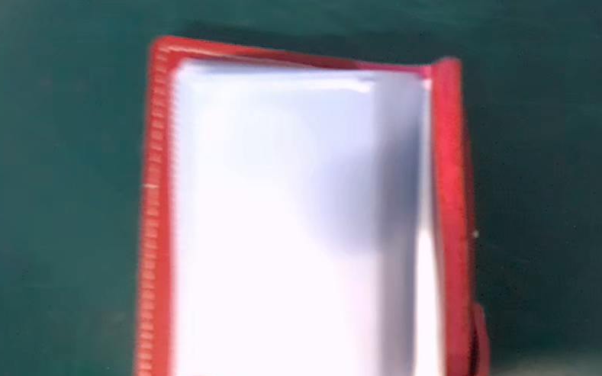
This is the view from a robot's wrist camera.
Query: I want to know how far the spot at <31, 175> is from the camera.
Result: About 0.193 m from the camera.
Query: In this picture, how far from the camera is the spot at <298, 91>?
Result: It's roughly 0.129 m from the lens.
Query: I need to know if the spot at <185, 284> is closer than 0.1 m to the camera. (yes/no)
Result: no
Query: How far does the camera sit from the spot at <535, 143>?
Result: Maybe 0.137 m.
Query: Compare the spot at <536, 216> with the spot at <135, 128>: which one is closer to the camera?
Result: Pretty sure it's the spot at <536, 216>.
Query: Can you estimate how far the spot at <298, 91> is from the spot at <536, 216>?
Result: Straight line: 0.071 m.
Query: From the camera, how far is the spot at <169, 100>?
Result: The spot at <169, 100> sits about 0.166 m away.
